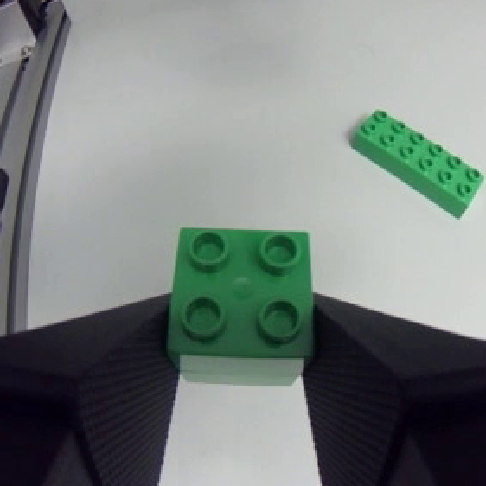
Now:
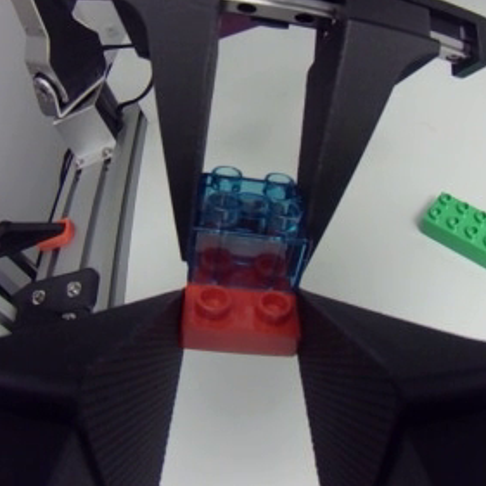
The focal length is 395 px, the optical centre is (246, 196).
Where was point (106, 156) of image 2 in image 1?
[25, 55]
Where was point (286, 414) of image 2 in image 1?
hidden
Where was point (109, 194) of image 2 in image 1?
[25, 93]
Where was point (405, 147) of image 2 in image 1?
[340, 64]
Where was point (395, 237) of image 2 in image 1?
[324, 150]
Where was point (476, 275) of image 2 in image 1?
[408, 197]
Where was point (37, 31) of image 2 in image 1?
out of view
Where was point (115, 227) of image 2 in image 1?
[28, 127]
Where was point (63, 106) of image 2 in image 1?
out of view
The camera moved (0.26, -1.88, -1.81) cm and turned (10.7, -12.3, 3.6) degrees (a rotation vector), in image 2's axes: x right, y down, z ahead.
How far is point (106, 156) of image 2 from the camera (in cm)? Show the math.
Match in image 1: (25, 55)
Lens distortion: too large to triangulate
Depth by eye ≈ 41.8 cm
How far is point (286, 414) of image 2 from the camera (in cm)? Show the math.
Match in image 1: hidden, so can't triangulate
Depth by eye ≈ 22.2 cm
